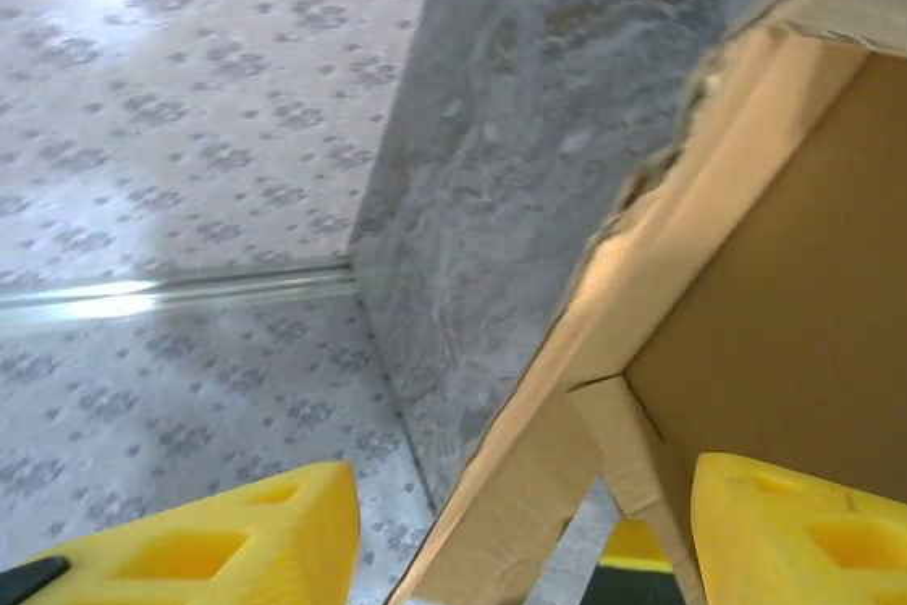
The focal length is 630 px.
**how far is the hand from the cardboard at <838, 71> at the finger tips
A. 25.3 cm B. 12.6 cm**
A. 25.3 cm

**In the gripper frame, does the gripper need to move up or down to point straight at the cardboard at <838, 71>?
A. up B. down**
A. up

